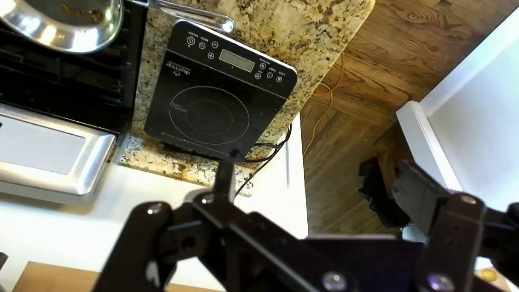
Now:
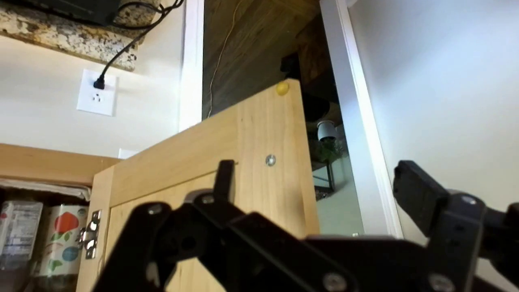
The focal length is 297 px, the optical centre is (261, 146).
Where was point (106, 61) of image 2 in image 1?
[234, 190]
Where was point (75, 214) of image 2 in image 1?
out of view
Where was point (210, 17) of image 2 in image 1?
hidden
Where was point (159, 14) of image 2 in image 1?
[273, 150]
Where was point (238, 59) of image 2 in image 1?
[316, 166]
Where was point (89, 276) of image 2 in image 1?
out of view
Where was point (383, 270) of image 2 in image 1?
on the gripper
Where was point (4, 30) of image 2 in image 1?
[164, 171]
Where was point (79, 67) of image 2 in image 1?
hidden
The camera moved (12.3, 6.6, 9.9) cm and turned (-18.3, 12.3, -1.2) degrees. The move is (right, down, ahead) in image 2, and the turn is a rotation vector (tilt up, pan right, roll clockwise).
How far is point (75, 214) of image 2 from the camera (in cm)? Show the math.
In image 1: out of view, so can't triangulate
Estimated depth ~ 43.8 cm
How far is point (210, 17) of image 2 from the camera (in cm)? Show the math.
In image 1: hidden, so can't triangulate
Estimated depth ~ 210.5 cm
